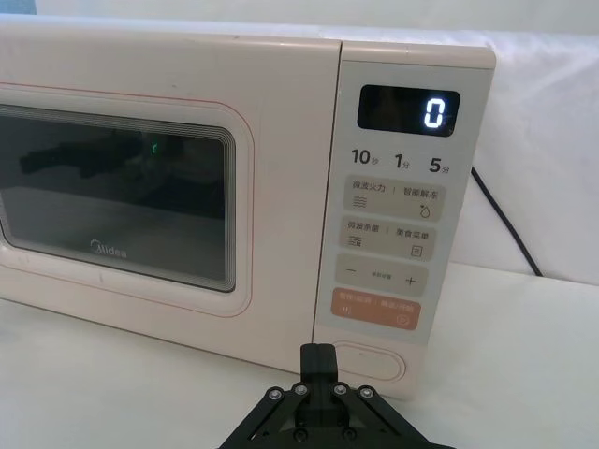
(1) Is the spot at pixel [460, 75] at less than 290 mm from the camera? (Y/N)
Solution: Y
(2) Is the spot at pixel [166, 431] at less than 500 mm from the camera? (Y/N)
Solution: Y
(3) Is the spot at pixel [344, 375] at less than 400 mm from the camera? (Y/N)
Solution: Y
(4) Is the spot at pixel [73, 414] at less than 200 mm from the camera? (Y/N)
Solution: N
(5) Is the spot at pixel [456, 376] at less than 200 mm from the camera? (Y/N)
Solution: N
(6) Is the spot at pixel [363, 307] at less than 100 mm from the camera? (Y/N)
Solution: N
